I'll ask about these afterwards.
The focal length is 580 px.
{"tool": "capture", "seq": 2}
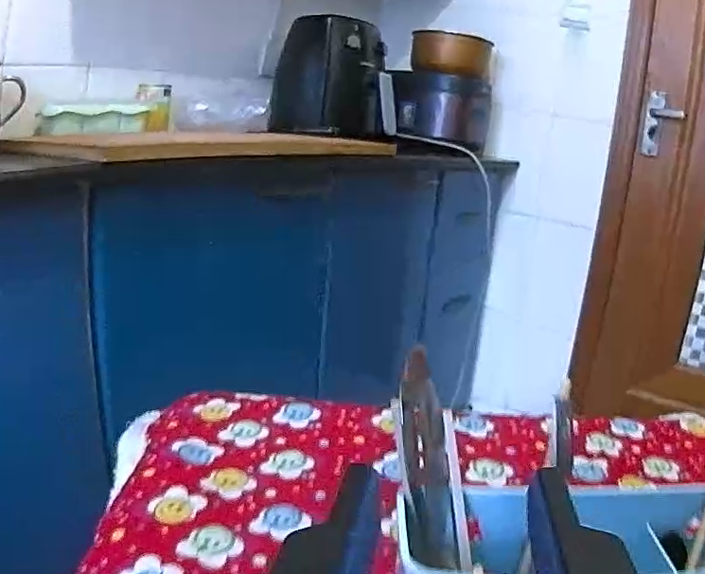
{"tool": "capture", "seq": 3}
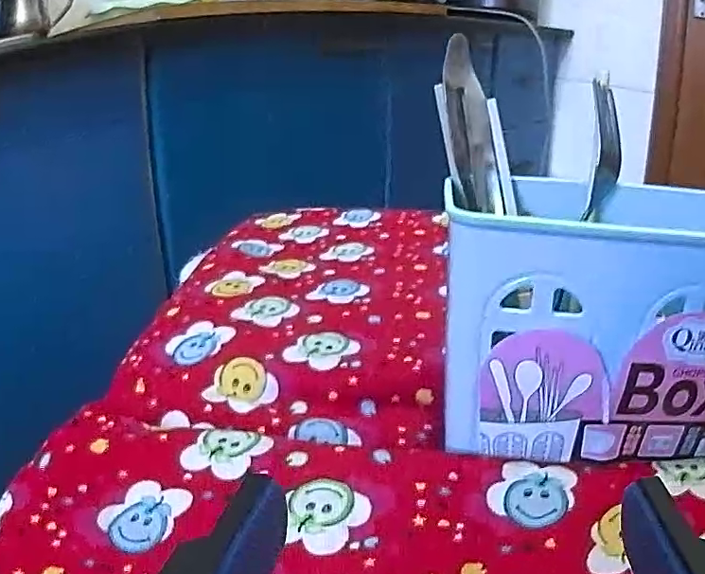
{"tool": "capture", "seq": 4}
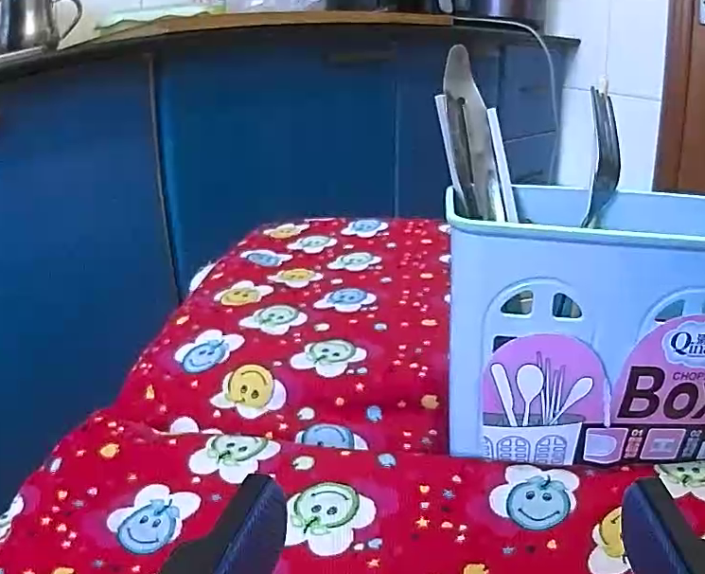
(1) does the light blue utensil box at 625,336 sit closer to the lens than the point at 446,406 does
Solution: Yes.
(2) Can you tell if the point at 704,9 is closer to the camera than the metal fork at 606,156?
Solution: No.
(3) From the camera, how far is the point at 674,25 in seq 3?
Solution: Around 125 cm.
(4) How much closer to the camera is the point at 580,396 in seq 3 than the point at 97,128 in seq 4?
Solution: 40 cm.
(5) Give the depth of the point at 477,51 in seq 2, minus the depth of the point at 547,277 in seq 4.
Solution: 122 cm.
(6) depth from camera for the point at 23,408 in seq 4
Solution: Around 61 cm.
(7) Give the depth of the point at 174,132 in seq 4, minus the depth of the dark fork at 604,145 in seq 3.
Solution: 47 cm.
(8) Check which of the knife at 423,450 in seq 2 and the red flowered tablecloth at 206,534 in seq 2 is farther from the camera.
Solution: The red flowered tablecloth.
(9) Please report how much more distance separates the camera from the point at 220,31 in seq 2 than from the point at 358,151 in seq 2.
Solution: Around 31 cm.
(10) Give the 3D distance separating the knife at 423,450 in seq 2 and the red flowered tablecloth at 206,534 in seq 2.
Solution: Around 19 cm.
